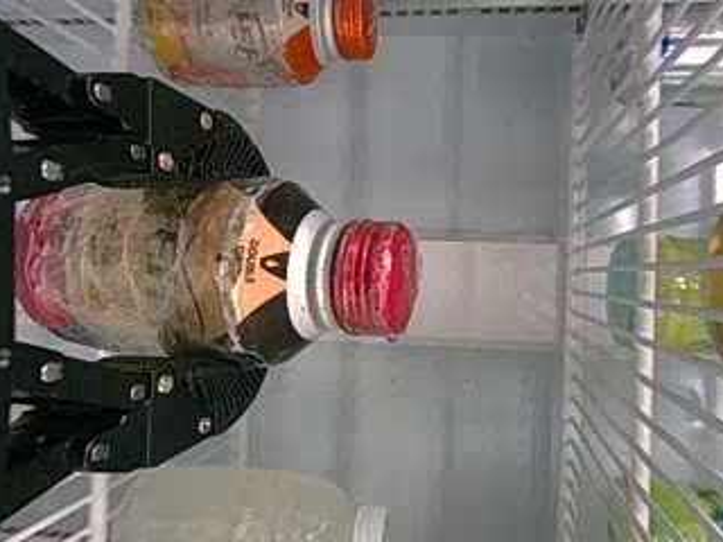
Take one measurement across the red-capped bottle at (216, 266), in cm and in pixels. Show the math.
Actual size ≈ 5.0 cm
Endpoints: (216, 186), (216, 346)
Size in pixels = 346 - 186 = 160 px
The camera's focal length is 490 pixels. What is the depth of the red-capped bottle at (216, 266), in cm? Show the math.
Depth = focal length · actual size / size in pixels = 490 · 5.0 / 160 = 15.3 cm
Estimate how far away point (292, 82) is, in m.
0.298
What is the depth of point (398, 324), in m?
0.161
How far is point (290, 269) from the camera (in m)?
0.150
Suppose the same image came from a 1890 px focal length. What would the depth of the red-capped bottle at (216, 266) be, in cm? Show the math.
Depth = focal length · actual size / size in pixels = 1890 · 5.0 / 160 = 59.1 cm
